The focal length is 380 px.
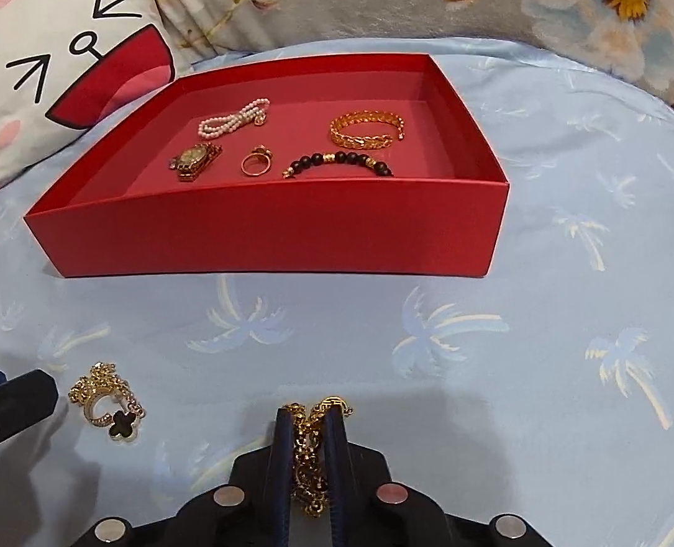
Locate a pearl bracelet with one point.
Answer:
(232, 120)

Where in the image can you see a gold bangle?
(364, 131)

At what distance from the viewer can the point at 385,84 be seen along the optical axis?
0.33m

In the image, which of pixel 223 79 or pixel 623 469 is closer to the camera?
pixel 623 469

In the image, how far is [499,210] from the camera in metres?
0.14

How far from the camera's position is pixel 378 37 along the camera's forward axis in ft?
1.43

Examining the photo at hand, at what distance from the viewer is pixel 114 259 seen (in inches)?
7.01

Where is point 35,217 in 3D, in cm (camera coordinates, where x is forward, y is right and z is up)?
(15.8, -15.8, 3.7)

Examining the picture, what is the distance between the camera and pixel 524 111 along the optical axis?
0.988 feet

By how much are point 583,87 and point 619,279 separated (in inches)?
10.61

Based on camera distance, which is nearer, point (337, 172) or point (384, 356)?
point (384, 356)

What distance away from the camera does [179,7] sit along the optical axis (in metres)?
0.46

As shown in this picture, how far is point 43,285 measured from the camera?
7.48 inches

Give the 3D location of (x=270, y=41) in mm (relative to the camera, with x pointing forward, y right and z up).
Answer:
(472, -86, 335)

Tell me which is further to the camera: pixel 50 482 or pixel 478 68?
pixel 478 68

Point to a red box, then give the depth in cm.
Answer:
(276, 244), 16.6 cm

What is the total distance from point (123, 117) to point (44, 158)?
0.12 m

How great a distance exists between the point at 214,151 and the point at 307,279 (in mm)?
158

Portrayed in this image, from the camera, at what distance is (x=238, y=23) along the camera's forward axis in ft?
1.51

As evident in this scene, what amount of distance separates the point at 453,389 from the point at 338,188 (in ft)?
0.28

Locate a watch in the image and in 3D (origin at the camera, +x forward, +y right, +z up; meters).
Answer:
(194, 160), at (0.251, -0.098, 0.082)

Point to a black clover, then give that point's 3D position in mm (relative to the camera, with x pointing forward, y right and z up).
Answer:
(108, 405), at (130, -93, -52)

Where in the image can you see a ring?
(255, 160)
